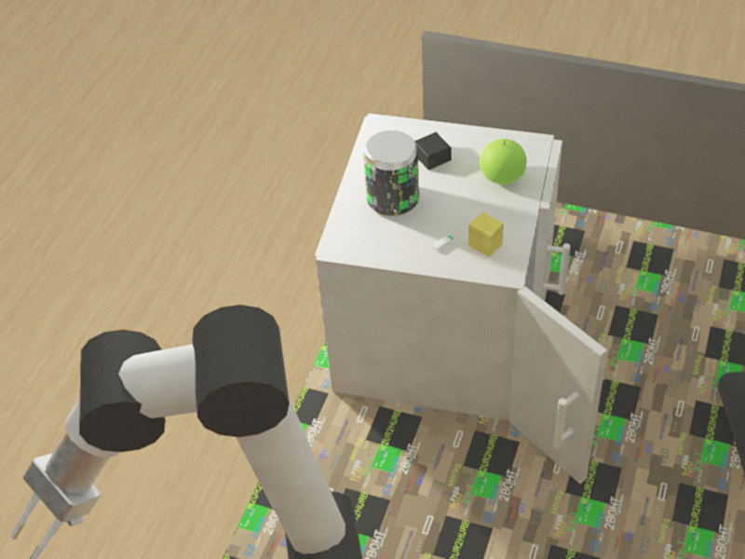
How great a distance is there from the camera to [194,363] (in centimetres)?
122.8

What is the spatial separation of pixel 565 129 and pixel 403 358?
692 millimetres

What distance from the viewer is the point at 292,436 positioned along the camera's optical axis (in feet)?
4.270

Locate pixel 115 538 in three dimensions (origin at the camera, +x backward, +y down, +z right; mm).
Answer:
(-2681, 597, -592)

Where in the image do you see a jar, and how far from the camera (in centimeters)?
(391, 172), 166.2 centimeters

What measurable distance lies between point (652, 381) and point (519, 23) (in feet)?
7.416

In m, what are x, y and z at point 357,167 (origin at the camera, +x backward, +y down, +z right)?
(-1.807, -0.174, -0.024)

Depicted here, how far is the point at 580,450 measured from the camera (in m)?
1.719

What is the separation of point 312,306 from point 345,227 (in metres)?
1.416

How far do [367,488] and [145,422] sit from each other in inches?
22.52

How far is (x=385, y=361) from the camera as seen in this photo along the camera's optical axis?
5.984 feet

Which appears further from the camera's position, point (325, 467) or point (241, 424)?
point (325, 467)

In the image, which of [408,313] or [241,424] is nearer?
[241,424]

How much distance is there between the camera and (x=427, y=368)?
1.811 metres

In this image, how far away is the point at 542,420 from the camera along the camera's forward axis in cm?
176.5

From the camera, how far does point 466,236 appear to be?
169.7cm

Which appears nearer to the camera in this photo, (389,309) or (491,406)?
(389,309)

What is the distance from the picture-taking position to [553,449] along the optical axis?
5.857 feet
